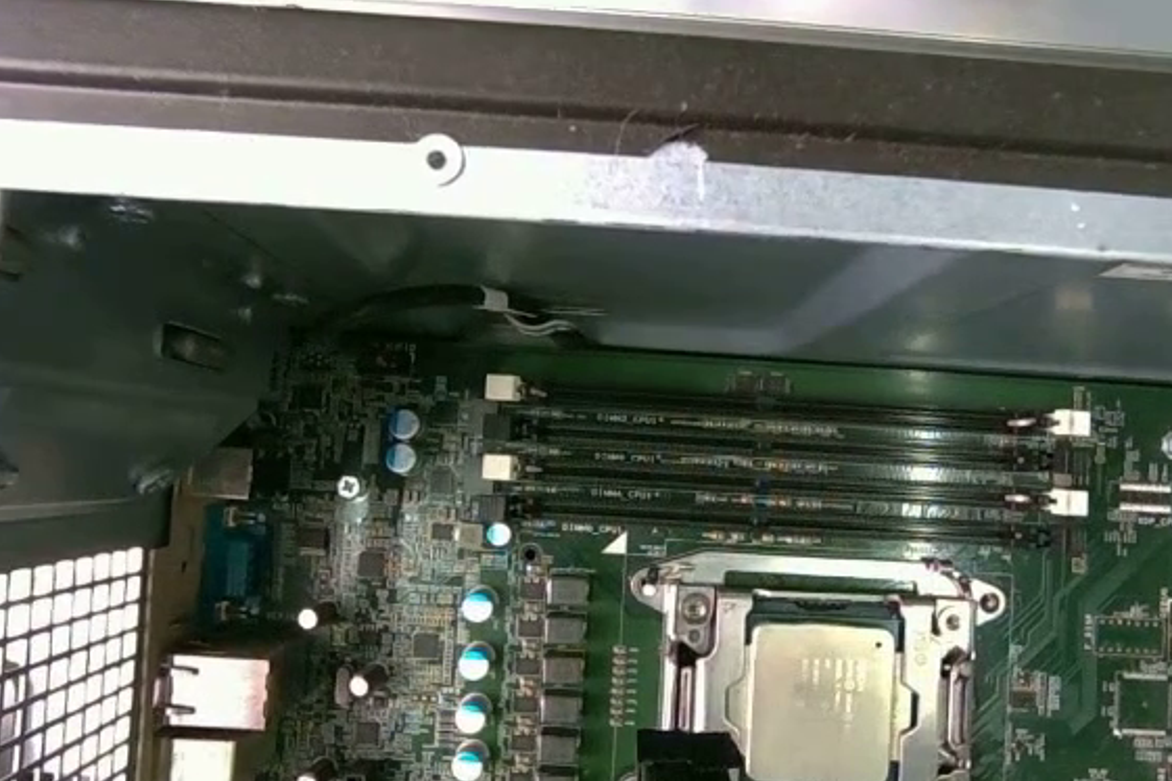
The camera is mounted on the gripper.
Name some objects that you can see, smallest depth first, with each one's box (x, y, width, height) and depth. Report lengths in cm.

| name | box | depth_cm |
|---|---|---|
| blue silver capacitor | [453, 693, 38, 44] | 21.3 |
| blue silver capacitor | [458, 643, 37, 40] | 21.4 |
| blue silver capacitor | [460, 587, 37, 37] | 21.5 |
| blue silver capacitor | [485, 522, 27, 27] | 21.6 |
| blue silver capacitor | [384, 443, 34, 33] | 21.6 |
| blue silver capacitor | [386, 407, 36, 34] | 21.6 |
| black RAM slot | [545, 388, 508, 46] | 22.4 |
| black RAM slot | [514, 478, 491, 40] | 22.5 |
| black RAM slot | [503, 441, 546, 48] | 22.5 |

